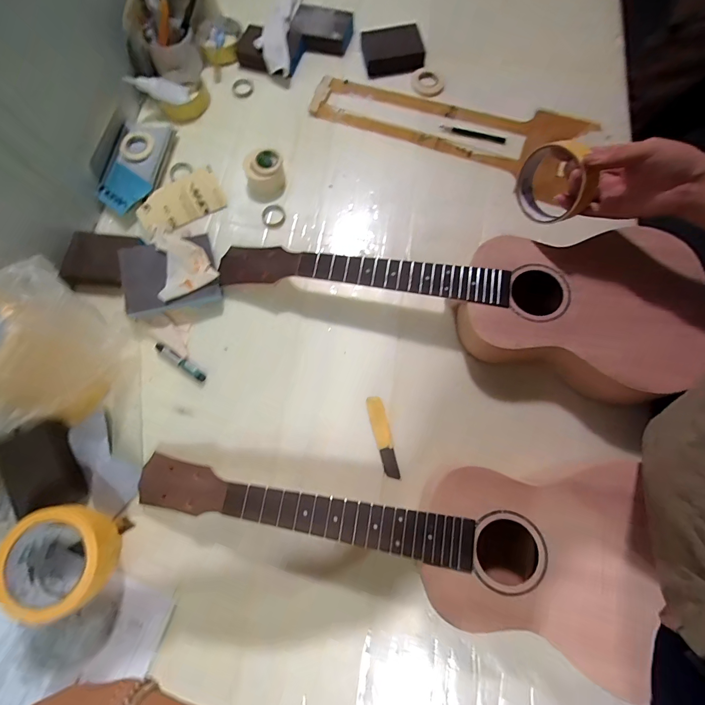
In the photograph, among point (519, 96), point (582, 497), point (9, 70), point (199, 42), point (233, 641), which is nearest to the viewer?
point (582, 497)

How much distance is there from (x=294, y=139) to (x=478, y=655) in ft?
2.389

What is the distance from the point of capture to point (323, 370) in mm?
485

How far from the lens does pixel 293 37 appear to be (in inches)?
24.30

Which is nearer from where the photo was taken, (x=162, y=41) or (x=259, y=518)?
(x=259, y=518)

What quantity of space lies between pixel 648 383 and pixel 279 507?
412mm

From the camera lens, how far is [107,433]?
44.3cm

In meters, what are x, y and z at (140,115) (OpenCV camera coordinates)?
(-0.339, -0.379, 0.592)

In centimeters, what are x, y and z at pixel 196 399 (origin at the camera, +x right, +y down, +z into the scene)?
(-20.2, 6.1, 47.8)

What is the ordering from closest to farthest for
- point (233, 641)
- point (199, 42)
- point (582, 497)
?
point (582, 497), point (233, 641), point (199, 42)

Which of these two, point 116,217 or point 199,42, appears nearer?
point 116,217

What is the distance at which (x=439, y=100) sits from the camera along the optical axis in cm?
59.0

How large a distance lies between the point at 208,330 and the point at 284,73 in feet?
1.464

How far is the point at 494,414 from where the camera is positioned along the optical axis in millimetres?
467

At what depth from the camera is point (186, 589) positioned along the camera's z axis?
0.424 metres

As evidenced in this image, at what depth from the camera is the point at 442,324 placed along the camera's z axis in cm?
49.7

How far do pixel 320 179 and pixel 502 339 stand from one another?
361 mm

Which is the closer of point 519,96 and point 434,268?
point 434,268

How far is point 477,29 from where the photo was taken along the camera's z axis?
71.7 centimetres

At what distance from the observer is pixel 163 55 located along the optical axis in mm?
587

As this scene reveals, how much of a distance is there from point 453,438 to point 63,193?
598 mm

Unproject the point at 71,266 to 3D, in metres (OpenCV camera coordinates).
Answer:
(-0.389, -0.119, 0.512)

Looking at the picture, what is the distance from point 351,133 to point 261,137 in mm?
143
